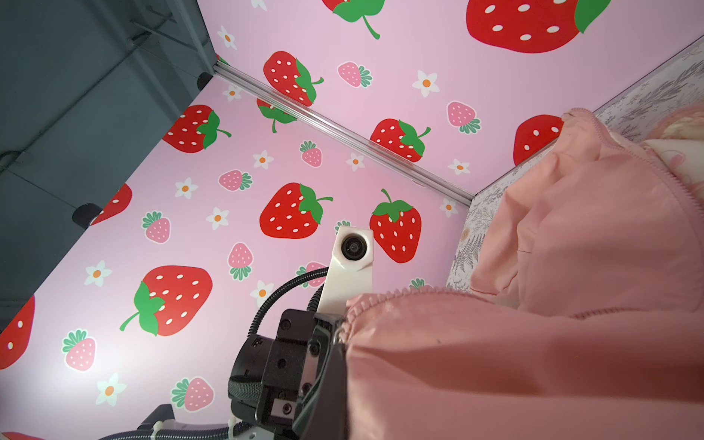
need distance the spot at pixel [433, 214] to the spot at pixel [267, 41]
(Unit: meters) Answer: about 0.680 m
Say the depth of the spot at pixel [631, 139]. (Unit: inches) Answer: about 13.5 in
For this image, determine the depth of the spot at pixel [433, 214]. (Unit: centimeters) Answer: about 81.3 cm
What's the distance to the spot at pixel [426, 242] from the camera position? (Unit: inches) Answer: about 30.8 in
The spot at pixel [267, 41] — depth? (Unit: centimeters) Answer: about 68.7 cm
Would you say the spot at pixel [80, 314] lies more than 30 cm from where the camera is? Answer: yes
